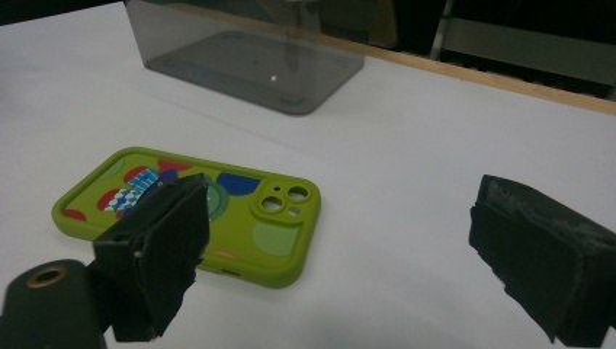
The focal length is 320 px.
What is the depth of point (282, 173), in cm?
23.5
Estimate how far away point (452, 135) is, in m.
0.281
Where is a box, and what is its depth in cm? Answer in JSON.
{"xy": [247, 47], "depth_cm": 27.6}
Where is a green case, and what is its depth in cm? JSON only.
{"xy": [263, 204], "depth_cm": 19.7}
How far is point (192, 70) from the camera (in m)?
0.327
